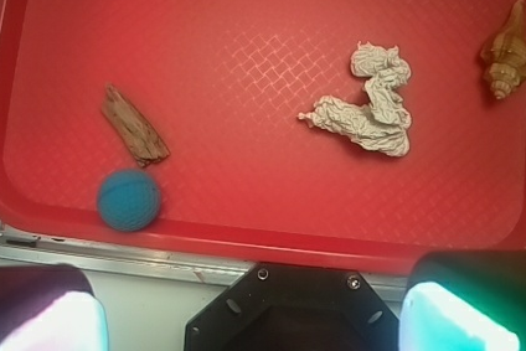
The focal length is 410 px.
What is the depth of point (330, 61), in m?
0.292
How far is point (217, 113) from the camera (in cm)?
29.1
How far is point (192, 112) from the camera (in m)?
0.291
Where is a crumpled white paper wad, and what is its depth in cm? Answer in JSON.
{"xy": [365, 109], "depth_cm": 27.5}
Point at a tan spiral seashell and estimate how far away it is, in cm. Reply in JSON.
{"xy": [508, 52], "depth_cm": 26.2}
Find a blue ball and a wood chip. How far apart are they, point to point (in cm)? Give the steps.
Blue ball: pixel (129, 197), depth ≈ 25.5 cm
Wood chip: pixel (137, 127), depth ≈ 27.8 cm
Offset in the image plane ≈ 4.5 cm
Depth offset = 27.8 − 25.5 = 2.3 cm
Straight-line distance = √(offset in the image plane² + depth offset²) = √(4.5² + 2.3²) = 5.1 cm
